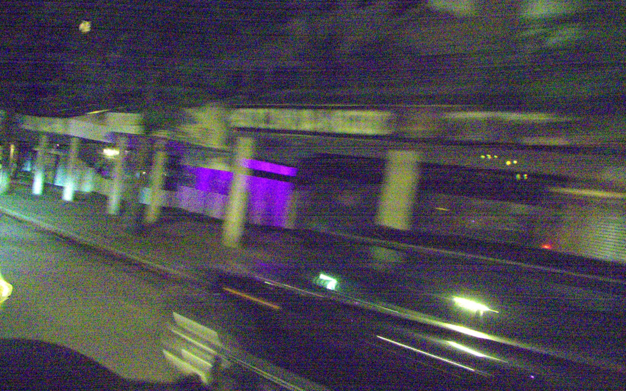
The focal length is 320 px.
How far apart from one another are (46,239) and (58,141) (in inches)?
574

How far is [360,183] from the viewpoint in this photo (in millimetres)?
8413

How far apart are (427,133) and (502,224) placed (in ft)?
9.46

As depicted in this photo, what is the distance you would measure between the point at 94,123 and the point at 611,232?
1653cm

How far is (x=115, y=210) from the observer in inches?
442

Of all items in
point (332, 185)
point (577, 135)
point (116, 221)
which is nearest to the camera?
point (577, 135)

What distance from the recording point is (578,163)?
194 inches

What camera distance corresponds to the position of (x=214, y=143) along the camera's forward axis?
408 inches

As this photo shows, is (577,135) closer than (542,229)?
Yes

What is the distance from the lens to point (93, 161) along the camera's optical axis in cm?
1869

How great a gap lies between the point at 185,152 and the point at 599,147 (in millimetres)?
11779

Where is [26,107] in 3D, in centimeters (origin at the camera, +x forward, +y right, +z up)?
(1441, -1291, 418)

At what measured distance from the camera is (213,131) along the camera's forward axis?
10.3 metres

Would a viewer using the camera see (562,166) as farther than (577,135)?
Yes

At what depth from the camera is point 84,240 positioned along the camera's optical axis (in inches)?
281

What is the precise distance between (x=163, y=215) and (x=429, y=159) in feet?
33.0

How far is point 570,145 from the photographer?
4.43m

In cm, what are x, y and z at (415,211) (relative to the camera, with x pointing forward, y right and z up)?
(764, 240, -17)

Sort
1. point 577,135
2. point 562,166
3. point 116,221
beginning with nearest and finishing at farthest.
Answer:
point 577,135 < point 562,166 < point 116,221

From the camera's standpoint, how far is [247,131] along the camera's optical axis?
7629mm

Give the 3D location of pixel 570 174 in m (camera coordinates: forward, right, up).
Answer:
(6.07, 4.83, 0.55)

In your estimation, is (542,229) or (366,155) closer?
(542,229)

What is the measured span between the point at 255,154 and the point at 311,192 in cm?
298
